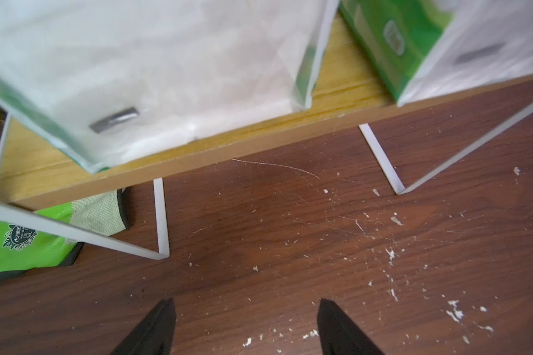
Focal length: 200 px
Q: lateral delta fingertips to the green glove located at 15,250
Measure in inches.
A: Left 9.9 inches.
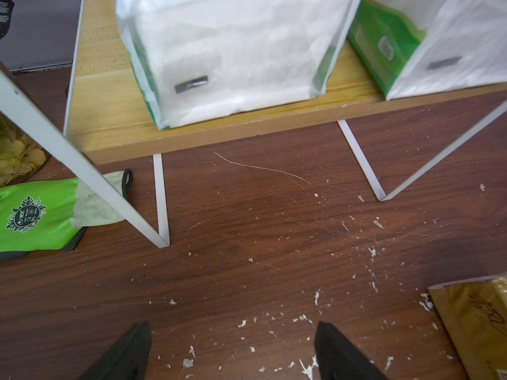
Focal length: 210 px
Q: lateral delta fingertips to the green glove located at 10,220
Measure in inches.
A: Left 10.1 inches.
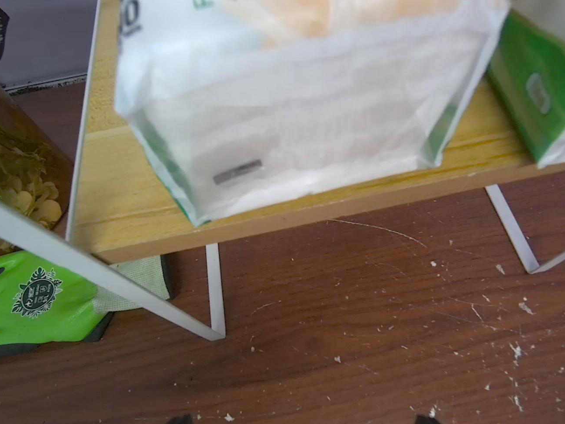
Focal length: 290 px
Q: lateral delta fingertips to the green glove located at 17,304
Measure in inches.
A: Left 9.6 inches.
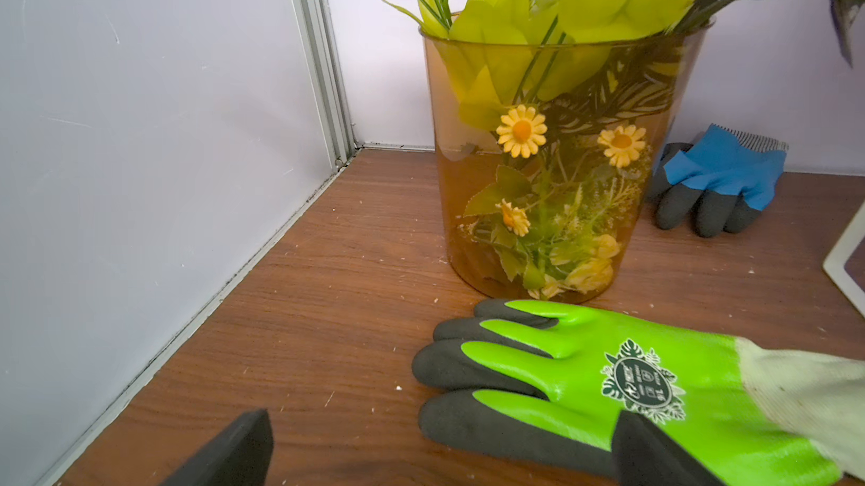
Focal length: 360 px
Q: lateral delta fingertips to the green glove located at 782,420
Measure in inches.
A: Right 6.8 inches.
